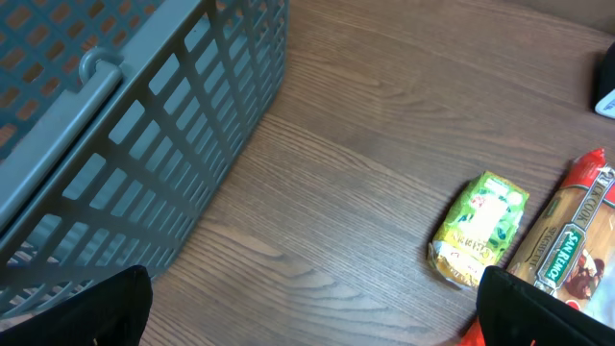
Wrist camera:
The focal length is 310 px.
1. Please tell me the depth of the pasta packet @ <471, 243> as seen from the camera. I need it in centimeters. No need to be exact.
About 34 cm from the camera.
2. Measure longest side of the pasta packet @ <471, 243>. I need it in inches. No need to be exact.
Around 5 in, longest side.
